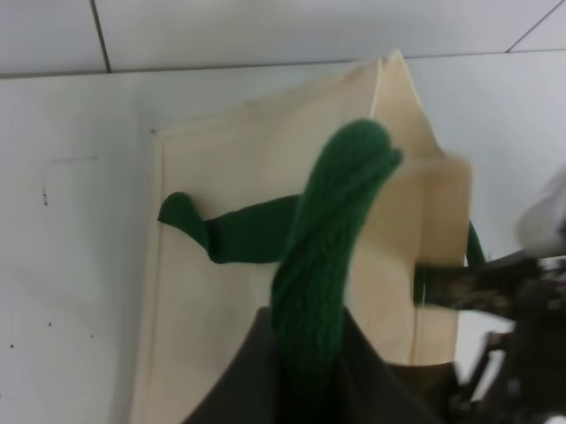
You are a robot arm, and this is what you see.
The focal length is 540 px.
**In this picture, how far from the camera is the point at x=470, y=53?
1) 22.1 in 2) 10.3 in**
1

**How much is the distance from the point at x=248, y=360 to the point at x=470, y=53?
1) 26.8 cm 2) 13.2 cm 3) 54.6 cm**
3

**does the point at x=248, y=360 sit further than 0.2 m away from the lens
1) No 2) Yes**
1

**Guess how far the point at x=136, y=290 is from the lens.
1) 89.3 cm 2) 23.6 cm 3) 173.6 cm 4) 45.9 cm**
4

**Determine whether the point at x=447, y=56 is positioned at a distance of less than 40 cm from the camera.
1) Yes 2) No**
2

